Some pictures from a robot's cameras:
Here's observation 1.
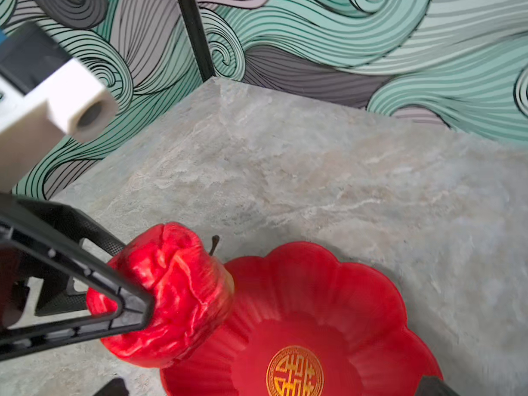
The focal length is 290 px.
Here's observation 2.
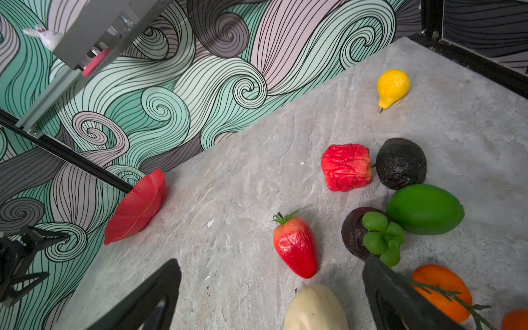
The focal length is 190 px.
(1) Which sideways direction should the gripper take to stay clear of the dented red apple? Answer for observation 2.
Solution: left
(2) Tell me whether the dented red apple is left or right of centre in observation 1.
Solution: left
